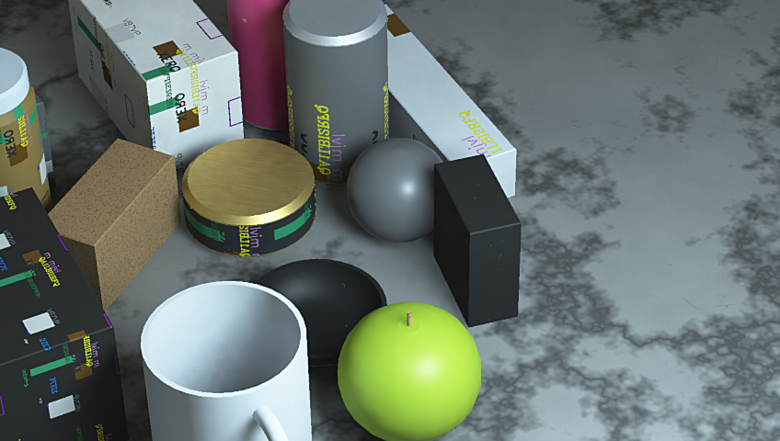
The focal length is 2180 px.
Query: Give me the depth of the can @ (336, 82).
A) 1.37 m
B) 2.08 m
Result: A)
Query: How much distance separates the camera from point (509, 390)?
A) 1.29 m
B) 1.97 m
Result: A)
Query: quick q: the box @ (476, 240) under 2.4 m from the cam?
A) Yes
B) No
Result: A)
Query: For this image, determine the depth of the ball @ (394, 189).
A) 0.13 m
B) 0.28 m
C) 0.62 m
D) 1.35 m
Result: D)
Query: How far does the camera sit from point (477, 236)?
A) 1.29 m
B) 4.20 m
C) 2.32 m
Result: A)
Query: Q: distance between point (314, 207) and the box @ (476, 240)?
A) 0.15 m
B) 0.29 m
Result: A)
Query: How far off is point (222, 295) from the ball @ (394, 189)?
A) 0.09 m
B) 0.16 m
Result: B)
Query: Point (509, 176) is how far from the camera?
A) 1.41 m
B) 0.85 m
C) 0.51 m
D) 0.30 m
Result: A)
